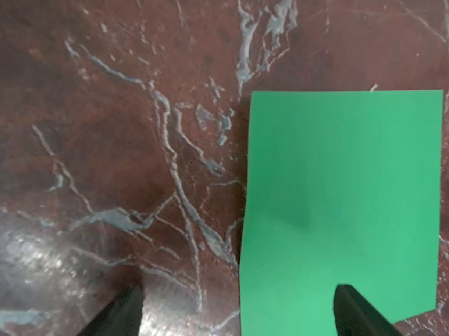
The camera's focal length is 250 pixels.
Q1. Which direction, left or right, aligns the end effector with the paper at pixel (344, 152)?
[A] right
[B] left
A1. A

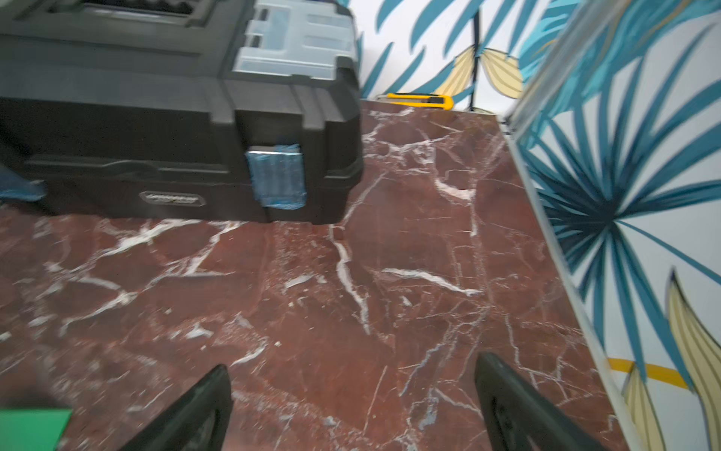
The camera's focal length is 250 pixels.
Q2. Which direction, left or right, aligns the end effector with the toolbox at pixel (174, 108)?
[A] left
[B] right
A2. A

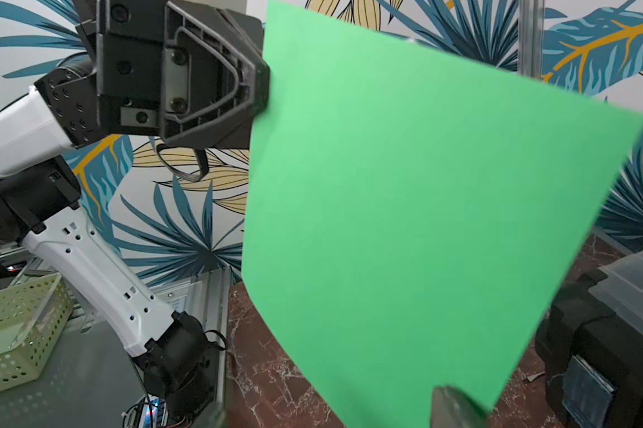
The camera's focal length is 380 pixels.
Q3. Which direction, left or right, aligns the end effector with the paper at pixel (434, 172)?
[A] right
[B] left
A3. A

